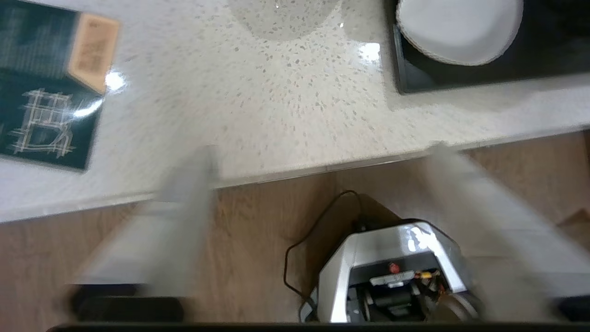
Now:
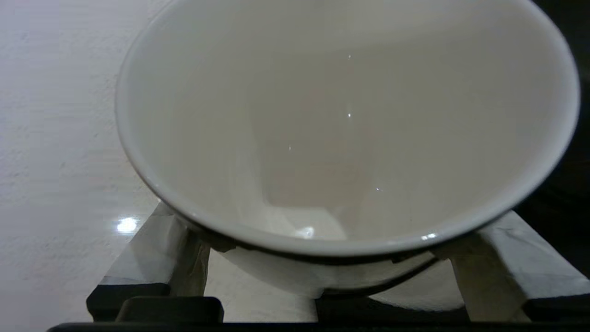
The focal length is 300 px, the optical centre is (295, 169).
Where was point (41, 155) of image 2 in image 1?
out of view
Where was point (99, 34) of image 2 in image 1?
out of view
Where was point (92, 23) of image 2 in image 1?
out of view
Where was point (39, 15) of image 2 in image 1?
out of view
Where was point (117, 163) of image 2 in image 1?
out of view
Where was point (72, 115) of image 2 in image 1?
out of view
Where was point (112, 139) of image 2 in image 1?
out of view
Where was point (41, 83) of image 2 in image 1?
out of view
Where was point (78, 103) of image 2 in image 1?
out of view
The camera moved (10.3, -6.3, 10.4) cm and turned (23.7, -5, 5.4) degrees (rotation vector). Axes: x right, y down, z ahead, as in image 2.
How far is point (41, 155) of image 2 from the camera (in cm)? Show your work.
Match in image 1: out of view, so can't triangulate
Estimated depth ~ 22.2 cm
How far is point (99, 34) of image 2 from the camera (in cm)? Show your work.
Match in image 1: out of view, so can't triangulate
Estimated depth ~ 27.8 cm
